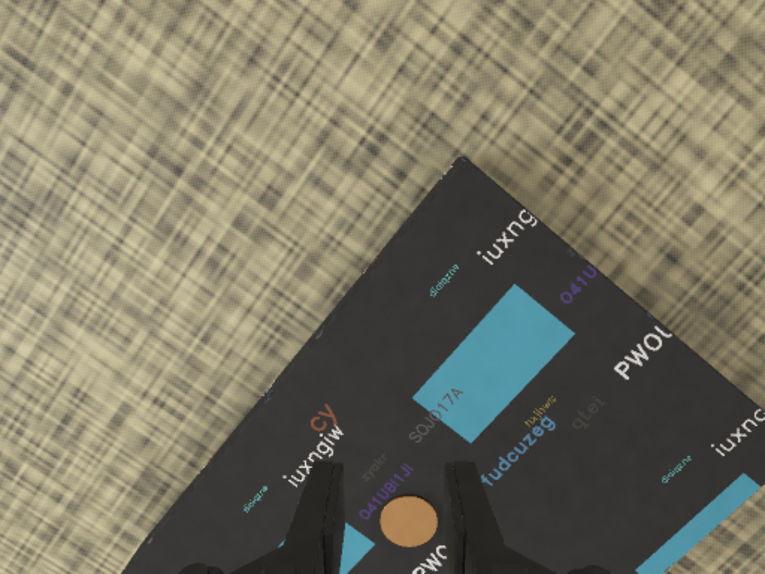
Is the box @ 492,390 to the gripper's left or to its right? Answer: right
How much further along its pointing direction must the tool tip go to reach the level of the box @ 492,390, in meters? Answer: 0.070m
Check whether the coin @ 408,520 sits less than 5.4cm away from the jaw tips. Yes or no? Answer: no
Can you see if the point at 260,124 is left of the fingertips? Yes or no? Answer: yes
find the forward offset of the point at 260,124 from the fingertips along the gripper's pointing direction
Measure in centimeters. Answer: 10.3cm
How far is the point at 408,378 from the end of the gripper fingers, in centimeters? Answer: 7.1cm
